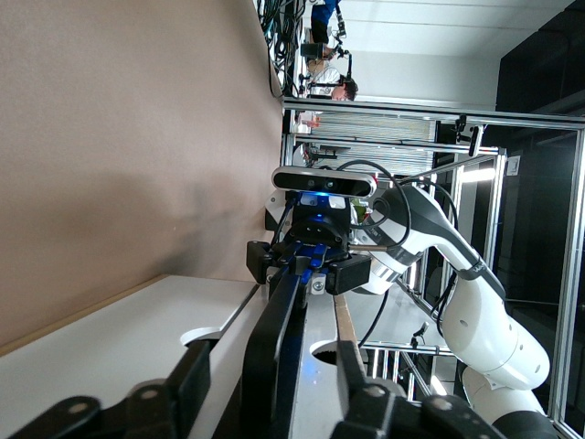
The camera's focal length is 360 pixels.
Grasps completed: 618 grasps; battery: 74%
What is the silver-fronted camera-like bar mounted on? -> A black and blue gripper
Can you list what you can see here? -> A white robot arm, a black and blue gripper, a camera-like bar, cables, a metal frame, a white table and a person in the background.
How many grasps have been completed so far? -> 618 grasps
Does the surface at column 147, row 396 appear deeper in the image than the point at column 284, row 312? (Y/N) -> N
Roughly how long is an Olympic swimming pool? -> 50 metres
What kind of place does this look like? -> A robotics lab or workshop
